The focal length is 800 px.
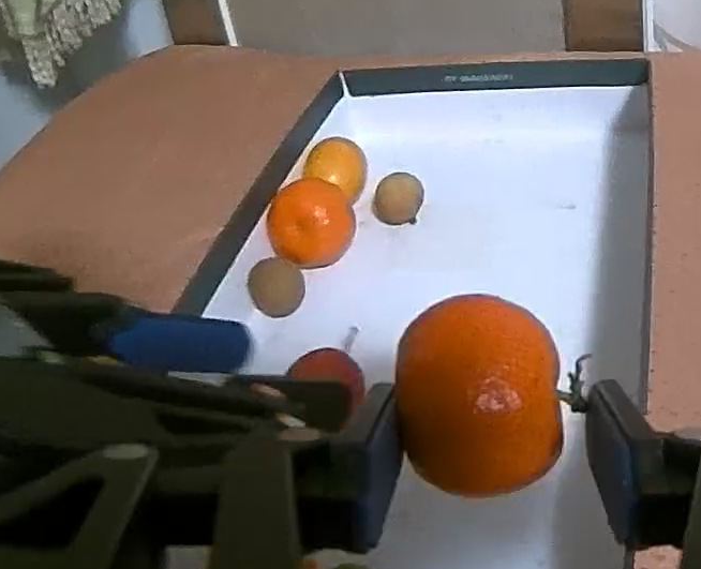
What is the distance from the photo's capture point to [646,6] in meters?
0.499

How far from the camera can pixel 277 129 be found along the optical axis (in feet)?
1.582

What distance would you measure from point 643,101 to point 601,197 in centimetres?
6.4

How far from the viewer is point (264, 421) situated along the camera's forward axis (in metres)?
0.186

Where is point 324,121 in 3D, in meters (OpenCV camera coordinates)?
(-0.015, -0.086, 0.419)

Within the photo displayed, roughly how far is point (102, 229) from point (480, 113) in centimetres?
22.0

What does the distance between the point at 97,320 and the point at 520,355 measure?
0.153 meters

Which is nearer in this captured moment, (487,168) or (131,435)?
(131,435)

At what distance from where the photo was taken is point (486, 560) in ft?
0.772

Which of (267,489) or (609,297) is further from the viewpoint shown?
(609,297)

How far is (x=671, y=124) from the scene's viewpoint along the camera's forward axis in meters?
0.395

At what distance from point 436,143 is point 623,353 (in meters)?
0.182

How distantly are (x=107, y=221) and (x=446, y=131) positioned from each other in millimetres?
199

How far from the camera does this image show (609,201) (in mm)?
354

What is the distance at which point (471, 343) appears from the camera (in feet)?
0.447

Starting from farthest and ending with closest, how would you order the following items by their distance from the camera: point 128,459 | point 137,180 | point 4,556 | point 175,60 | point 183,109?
1. point 175,60
2. point 183,109
3. point 137,180
4. point 128,459
5. point 4,556

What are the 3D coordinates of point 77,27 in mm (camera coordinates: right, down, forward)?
(-224, -197, 588)

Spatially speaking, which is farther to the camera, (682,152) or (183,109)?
(183,109)

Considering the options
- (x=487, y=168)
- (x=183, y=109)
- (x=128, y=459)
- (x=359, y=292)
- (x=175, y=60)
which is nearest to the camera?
(x=128, y=459)

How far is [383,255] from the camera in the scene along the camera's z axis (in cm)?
36.2

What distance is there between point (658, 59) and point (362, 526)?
0.436 meters

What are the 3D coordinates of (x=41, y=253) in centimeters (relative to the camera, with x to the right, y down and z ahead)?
(-17.8, -1.4, 43.2)

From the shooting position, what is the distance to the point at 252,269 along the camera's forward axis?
0.350m
